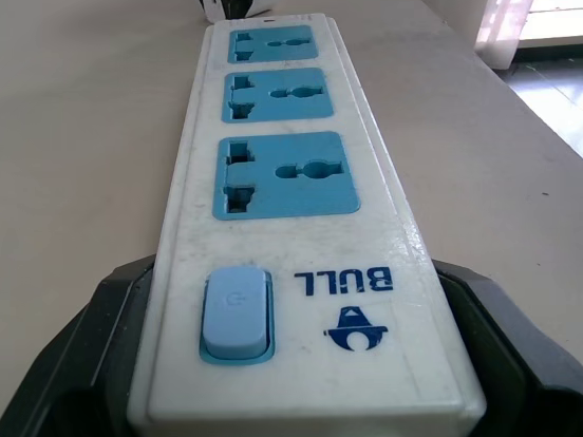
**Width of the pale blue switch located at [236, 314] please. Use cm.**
roughly 1.1 centimeters

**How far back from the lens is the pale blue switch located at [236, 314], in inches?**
2.8 inches.

